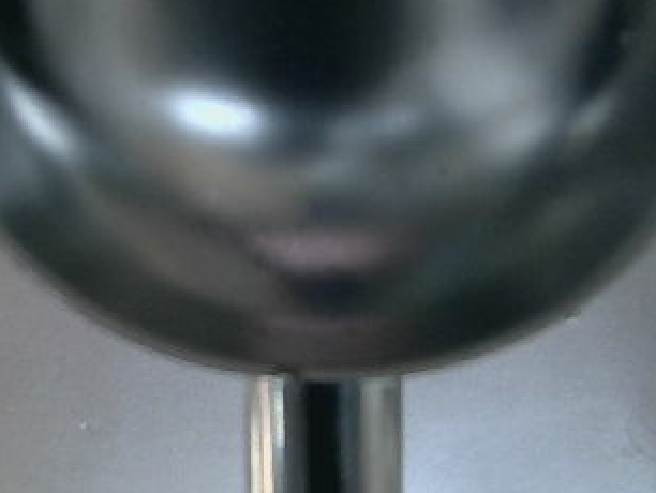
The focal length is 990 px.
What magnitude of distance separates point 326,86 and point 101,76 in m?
0.03

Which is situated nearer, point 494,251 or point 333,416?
point 333,416

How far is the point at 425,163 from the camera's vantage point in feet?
0.45

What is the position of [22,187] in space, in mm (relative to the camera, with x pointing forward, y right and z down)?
(138, -44, -8)

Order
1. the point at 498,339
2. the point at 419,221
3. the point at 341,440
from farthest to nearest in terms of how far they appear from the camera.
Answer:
the point at 498,339 → the point at 419,221 → the point at 341,440

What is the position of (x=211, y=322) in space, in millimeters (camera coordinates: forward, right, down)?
(133, -16, 10)

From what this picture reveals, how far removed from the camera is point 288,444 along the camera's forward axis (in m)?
0.12

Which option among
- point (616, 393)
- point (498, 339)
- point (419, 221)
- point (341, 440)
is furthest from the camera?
point (616, 393)

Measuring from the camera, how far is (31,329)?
0.44 m

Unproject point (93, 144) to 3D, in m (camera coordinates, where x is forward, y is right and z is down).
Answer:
(0.133, -0.032, -0.014)

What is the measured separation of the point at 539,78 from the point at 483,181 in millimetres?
17

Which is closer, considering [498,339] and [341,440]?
[341,440]

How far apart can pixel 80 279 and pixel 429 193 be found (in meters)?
0.05

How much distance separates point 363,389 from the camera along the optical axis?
0.381ft

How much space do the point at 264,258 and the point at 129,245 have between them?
0.062ft

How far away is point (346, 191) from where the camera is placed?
13.3 cm

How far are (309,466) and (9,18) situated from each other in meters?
0.07

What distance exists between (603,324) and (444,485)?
12.5cm

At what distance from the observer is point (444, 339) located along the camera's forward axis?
5.70 inches

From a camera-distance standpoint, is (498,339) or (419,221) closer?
(419,221)

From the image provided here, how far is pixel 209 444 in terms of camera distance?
1.607ft

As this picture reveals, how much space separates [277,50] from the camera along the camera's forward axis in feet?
0.43

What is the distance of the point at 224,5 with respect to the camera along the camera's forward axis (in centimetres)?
13.0
